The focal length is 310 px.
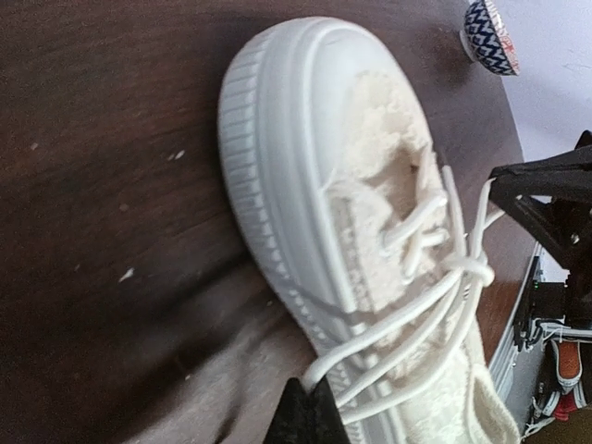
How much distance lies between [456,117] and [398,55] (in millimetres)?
100

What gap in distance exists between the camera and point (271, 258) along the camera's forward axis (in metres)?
0.11

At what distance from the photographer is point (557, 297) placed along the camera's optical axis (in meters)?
0.38

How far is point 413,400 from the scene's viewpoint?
107 millimetres

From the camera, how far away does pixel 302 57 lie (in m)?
0.09

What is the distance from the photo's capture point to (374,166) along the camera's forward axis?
4.99 inches

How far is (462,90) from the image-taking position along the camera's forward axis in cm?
29.0

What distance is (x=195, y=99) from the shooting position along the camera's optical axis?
0.11 metres

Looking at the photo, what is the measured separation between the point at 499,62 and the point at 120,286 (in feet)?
1.37

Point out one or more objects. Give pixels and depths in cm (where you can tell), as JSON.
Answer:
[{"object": "lace strand", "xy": [388, 324]}, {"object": "blue-patterned bowl", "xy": [490, 25], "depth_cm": 25.8}]

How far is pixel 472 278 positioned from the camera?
4.50 inches

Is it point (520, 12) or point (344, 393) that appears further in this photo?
point (520, 12)

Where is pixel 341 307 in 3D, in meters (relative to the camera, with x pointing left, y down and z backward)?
(-0.012, 0.025, -0.100)

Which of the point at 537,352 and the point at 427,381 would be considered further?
the point at 537,352

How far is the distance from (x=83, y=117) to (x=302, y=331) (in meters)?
0.13

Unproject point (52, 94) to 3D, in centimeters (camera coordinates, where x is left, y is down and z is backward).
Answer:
(8.8, -4.8, -7.7)

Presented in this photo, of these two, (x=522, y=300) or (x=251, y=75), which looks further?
(x=522, y=300)

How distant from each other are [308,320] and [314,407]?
4.3 cm
